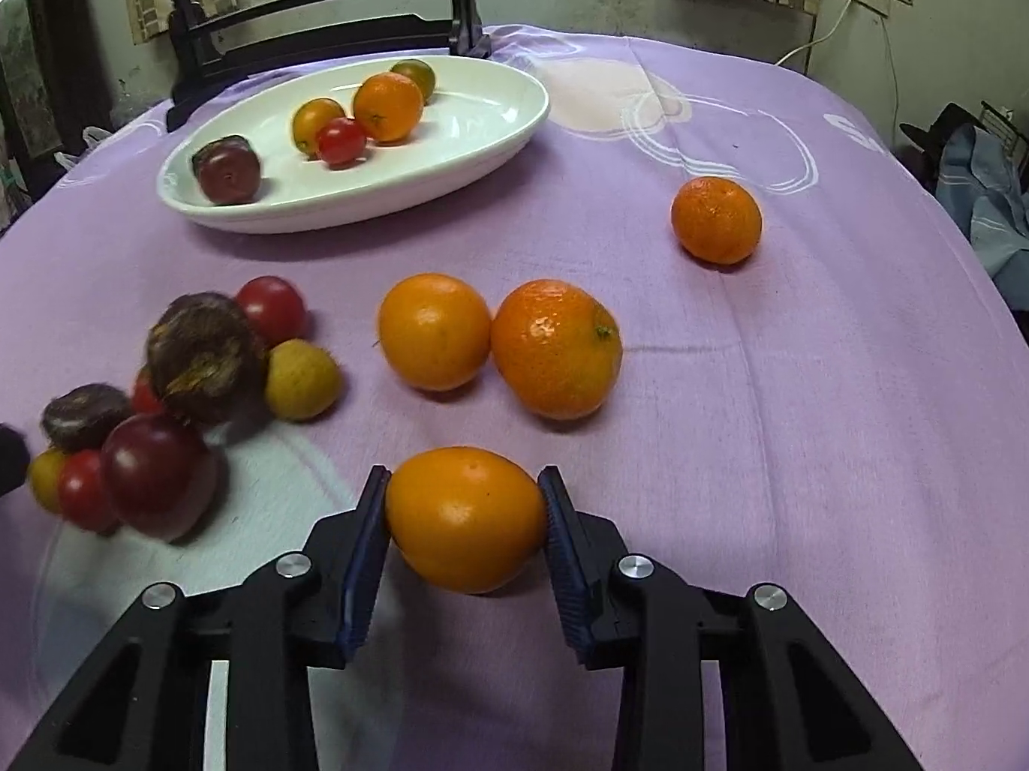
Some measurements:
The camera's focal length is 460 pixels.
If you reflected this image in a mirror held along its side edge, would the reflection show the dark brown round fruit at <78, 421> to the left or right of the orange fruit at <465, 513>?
Right

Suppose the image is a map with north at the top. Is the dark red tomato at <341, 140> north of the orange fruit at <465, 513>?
Yes

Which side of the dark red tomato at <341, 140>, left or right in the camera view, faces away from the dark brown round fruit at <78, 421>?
Right

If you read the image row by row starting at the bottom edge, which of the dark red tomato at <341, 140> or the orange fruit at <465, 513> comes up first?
The orange fruit

